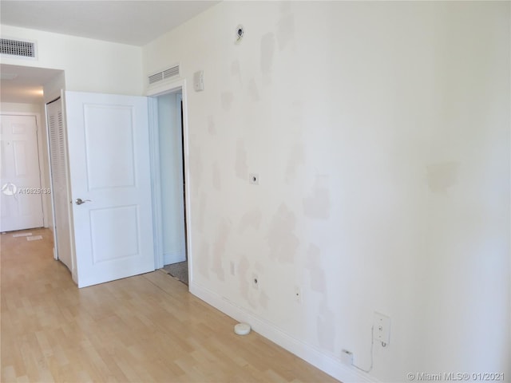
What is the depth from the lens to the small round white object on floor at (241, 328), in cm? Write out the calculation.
Edges: (233, 329), (251, 329)
Real size across the line of sight ≈ 13.4 cm
Size in the image = 251 − 233 = 18 px
Focal length ≈ 350 px
Distance from the camera = focal length × real size ÷ size in the image = 350 × 13.4 ÷ 18 = 260.6 cm
